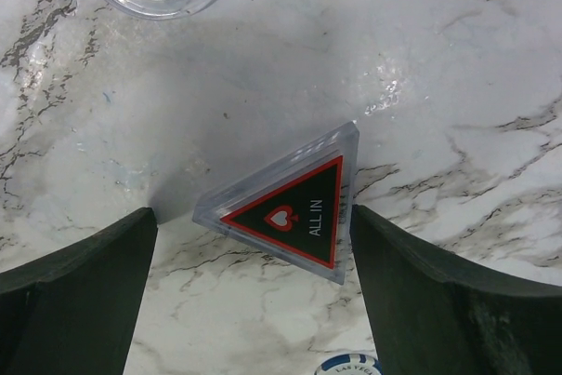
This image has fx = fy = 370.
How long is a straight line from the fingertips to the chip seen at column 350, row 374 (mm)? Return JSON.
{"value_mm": 120}
